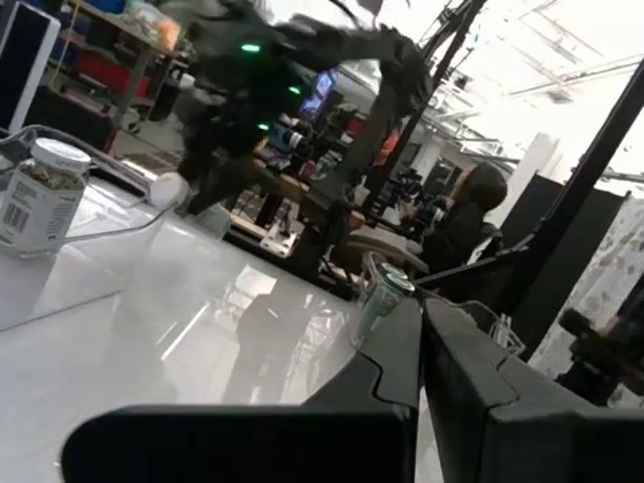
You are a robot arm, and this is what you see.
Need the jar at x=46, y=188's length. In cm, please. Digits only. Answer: 10.7
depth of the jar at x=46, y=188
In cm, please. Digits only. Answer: 40.5
